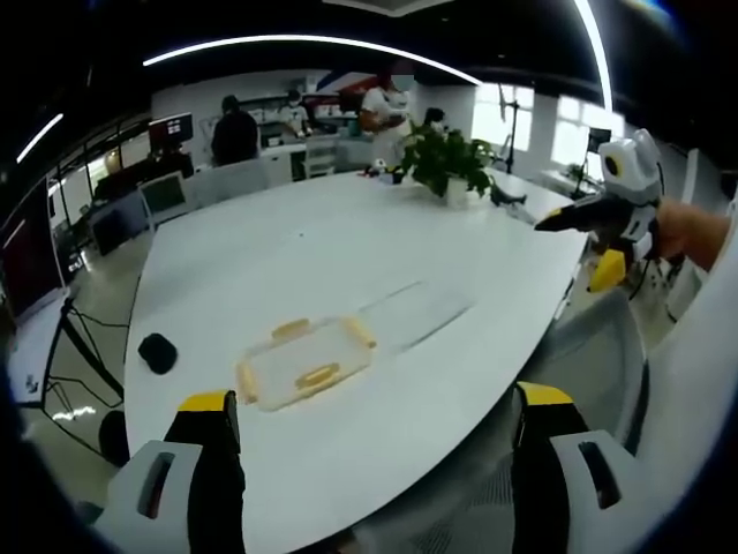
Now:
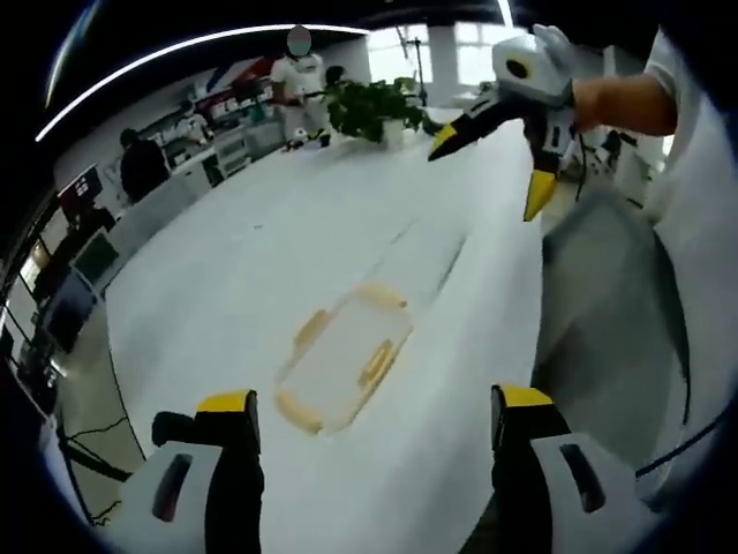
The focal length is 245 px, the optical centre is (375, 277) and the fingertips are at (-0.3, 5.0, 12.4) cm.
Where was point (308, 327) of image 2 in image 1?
[288, 327]
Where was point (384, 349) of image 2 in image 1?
[329, 368]
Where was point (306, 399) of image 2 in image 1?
[259, 376]
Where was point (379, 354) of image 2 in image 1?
[323, 371]
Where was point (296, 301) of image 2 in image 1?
[295, 305]
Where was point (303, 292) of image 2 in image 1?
[304, 301]
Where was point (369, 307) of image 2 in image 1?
[343, 335]
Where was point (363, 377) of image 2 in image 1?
[301, 381]
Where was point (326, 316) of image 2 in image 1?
[308, 327]
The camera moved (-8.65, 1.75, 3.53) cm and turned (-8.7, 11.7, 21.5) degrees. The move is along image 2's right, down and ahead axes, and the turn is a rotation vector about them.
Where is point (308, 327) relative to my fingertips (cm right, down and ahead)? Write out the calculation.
In image 1: (288, 327)
Lens distortion: small
With the camera's turn undone = (288, 327) rotated by (8.7, -11.7, -21.5) degrees = (251, 332)
Parallax in x = 251 − 308 = -57 px
Pixels from centre = 251 − 375 = -124 px
Depth = (focal length × move right − pixels from centre × move ahead) ÷ parallax = (245 × (-8.65) − (-124) × 3.53) ÷ (-57) = (-2119.25 − (-437.72)) ÷ (-57) = -1681.53 ÷ (-57) = 29.5 cm
Right of the camera ≈ -8.3 cm
Down from the camera ≈ 6.2 cm
From the fingertips = (right, down, depth) − fingertips = (-8.3, 6.2, 29.5) − (-0.3, 5.0, 12.4) = (-8.0, 1.2, 17.1) cm
Between the fingers? no
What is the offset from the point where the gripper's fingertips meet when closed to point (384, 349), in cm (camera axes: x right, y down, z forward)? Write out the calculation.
In image 1: (329, 368)
Lens distortion: small
With the camera's turn undone = (329, 368) rotated by (8.7, -11.7, -21.5) degrees = (310, 351)
Parallax in x = 310 − 384 = -74 px
Pixels from centre = 310 − 375 = -65 px
Depth = (focal length × move right − pixels from centre × move ahead) ÷ parallax = (245 × (-8.65) − (-65) × 3.53) ÷ (-74) = (-2119.25 − (-229.45)) ÷ (-74) = -1889.8 ÷ (-74) = 25.5 cm
Right of the camera = (x − centre x) × depth ÷ focal length = (384 − 375) × 25.5 ÷ 245 = 0.9 cm
Down from the camera = (y − centre y) × depth ÷ focal length = (349 − 277) × 25.5 ÷ 245 = 7.5 cm
From the fingertips = (right, down, depth) − fingertips = (0.9, 7.5, 25.5) − (-0.3, 5.0, 12.4) = (1.2, 2.5, 13.1) cm
Between the fingers? no
